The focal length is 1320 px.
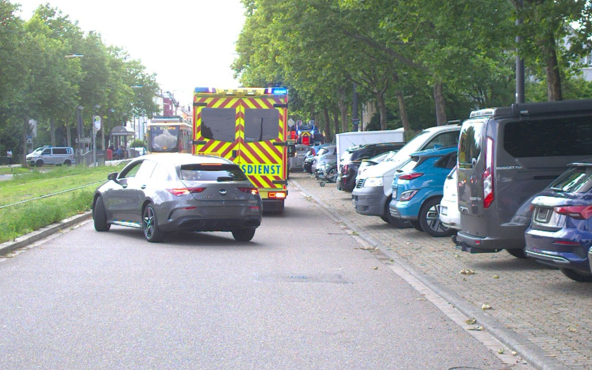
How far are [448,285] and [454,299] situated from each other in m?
1.32

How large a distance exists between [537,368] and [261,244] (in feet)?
39.3

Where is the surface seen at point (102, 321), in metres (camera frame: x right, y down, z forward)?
(-1.71, 1.19, 11.63)

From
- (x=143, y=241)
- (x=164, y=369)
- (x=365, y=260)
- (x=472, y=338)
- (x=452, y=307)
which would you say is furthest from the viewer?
(x=143, y=241)

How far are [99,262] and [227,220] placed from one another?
12.3 feet

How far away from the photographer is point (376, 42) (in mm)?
60238

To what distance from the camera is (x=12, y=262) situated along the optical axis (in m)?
17.4

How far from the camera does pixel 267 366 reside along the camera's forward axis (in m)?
9.36

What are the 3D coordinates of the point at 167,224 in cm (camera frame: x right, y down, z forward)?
(-208, 62, 2126)

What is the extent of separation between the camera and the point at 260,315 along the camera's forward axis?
1231 centimetres

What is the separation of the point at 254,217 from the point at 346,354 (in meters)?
11.1

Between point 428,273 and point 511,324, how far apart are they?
5.13 meters

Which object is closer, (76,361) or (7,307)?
(76,361)

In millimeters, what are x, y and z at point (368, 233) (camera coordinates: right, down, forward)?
(1357, 898, 24750)

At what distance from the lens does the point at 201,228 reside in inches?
840

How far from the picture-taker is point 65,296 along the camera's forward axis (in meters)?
13.5

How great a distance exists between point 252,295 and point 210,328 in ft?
8.36

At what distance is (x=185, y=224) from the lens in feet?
68.5

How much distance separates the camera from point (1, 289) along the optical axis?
14054 millimetres

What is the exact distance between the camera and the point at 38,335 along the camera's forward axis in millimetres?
10761

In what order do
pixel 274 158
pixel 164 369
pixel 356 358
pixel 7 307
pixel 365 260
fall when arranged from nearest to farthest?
pixel 164 369 < pixel 356 358 < pixel 7 307 < pixel 365 260 < pixel 274 158

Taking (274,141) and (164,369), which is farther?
(274,141)

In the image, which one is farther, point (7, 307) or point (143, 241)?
point (143, 241)
